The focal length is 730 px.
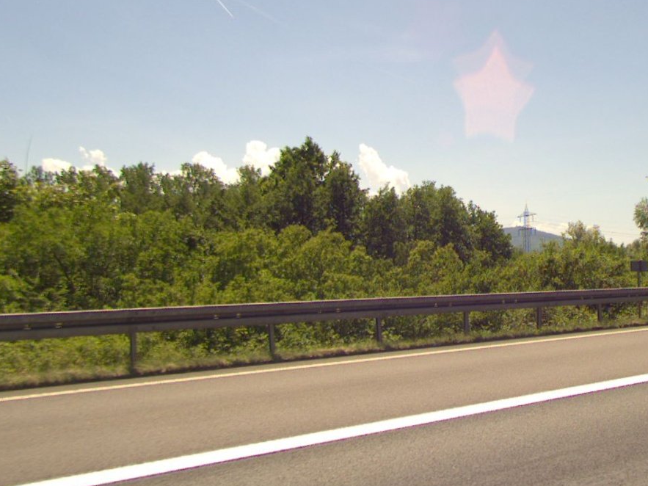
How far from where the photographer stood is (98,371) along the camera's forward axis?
9.70m

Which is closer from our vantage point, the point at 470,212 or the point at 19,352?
the point at 19,352

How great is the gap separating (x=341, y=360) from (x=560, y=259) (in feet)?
41.1

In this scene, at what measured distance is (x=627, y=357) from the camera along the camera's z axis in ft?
32.5

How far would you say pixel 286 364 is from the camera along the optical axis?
10.2m

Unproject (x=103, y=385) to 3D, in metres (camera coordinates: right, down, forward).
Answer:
(-2.47, 1.58, 8.91)

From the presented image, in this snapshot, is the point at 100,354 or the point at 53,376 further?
the point at 100,354

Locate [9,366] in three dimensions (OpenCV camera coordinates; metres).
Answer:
(-4.43, 1.72, 11.44)

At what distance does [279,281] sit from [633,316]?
318 inches

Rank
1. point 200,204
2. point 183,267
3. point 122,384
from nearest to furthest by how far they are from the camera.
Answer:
point 122,384 → point 183,267 → point 200,204

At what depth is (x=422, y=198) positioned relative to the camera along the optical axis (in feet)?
236

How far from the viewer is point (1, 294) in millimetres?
14116

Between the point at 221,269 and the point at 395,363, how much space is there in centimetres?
760

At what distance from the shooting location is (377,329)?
14.5 meters

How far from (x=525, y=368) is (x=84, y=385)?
5275 millimetres

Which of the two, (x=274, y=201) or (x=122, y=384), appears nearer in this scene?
(x=122, y=384)

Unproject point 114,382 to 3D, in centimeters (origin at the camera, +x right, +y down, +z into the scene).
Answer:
(-242, 160, 915)

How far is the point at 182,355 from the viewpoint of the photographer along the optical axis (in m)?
12.2

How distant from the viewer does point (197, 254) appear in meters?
19.5

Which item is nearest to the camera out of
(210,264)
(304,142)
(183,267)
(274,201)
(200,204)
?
(183,267)

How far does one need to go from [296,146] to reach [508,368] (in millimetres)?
72752

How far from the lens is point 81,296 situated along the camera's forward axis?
61.2 ft

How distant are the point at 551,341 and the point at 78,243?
9706 millimetres
